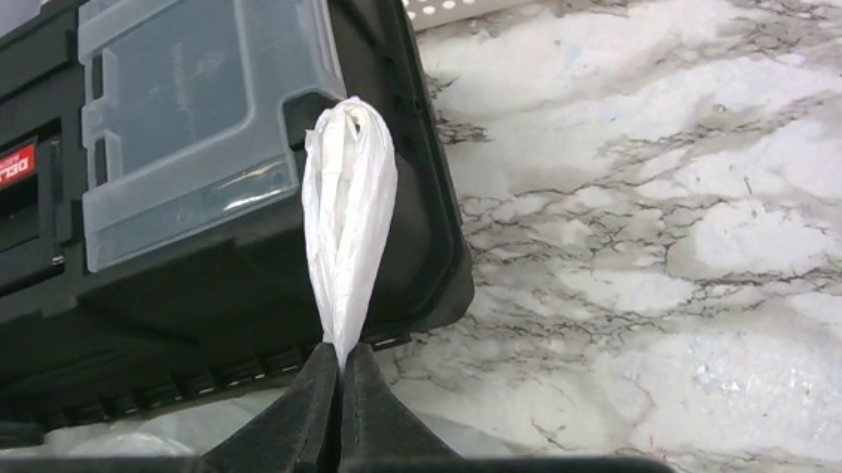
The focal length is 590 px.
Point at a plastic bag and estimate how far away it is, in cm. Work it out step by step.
Location: (351, 179)
Endpoints: (349, 100), (349, 353)
Size in the image = 353 − 100 = 253 px
Actual size ≈ 6.3 cm
Depth = focal length × actual size ÷ size in the image = 590 × 6.3 ÷ 253 = 14.7 cm
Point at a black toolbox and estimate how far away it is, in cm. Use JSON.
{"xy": [84, 283], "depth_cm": 24.3}
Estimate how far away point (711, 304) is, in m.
0.332
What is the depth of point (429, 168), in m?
0.287
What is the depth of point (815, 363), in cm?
30.7
